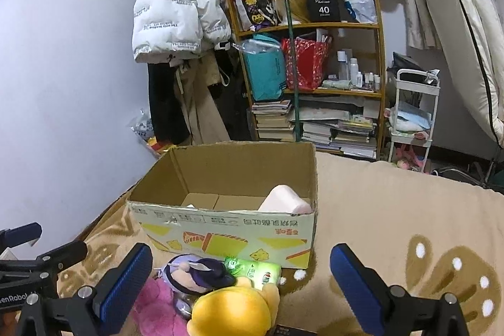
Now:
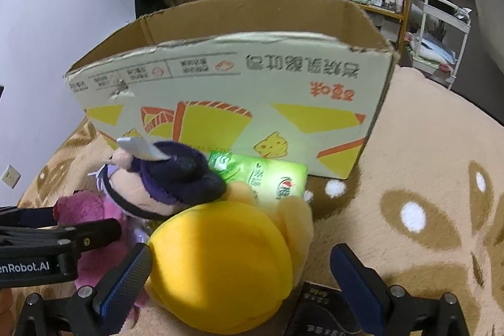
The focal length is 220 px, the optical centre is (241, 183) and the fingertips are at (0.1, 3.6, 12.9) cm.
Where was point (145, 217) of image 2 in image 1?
[188, 293]
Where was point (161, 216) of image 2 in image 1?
[199, 293]
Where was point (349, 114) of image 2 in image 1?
[298, 239]
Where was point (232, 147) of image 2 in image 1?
[237, 255]
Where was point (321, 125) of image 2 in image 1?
[284, 245]
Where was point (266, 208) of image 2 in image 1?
[257, 289]
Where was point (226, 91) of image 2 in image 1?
[234, 231]
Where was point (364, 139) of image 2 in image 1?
[310, 249]
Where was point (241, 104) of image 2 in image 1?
[241, 237]
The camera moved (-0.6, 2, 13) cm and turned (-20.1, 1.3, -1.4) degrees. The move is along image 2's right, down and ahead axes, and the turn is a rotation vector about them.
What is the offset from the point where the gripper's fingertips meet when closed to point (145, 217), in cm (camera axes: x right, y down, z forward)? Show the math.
In image 1: (188, 293)
Lens distortion: large, but it mostly cancels out here
Without the rotation = (188, 293) rotated by (20.1, -1.3, 1.4) degrees = (187, 207)
Disparity in x = 187 − 145 = 42 px
Pixels from centre = 187 − 241 = -54 px
Depth = (focal length × move right − pixels from centre × move ahead) ÷ disparity = (220 × (-0.6) − (-54) × 13) ÷ 42 = (-132 − (-702)) ÷ 42 = 570 ÷ 42 = 13.6 cm
Right of the camera ≈ -6.4 cm
Down from the camera ≈ 2.3 cm
Offset = (right, down, depth) − fingertips = (-6.4, 2.3, 13.6) − (0.1, 3.6, 12.9) = (-6.5, -1.3, 0.7) cm
Would closing now pinch that exact spot? no
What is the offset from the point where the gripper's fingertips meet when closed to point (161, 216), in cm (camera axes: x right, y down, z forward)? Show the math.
In image 1: (199, 293)
Lens distortion: too large to triangulate
Estimated depth ≈ 13.6 cm
Right of the camera ≈ -5.2 cm
Down from the camera ≈ 2.2 cm
Offset = (right, down, depth) − fingertips = (-5.2, 2.2, 13.6) − (0.1, 3.6, 12.9) = (-5.3, -1.4, 0.7) cm
Would closing now pinch that exact spot? no
